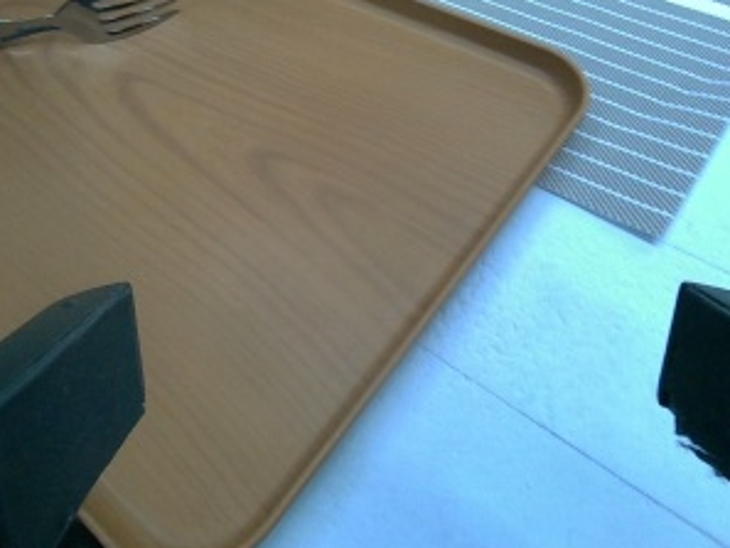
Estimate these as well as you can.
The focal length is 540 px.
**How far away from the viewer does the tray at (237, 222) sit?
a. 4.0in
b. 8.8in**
b.

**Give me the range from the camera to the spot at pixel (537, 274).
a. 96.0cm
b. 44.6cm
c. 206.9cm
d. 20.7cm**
d.

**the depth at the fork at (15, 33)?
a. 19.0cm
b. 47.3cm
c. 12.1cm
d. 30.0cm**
d.

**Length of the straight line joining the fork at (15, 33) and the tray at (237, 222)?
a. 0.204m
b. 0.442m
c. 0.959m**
a.

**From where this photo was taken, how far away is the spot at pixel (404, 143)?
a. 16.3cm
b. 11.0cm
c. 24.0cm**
c.

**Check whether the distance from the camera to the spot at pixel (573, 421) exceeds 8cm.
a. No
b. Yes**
b.

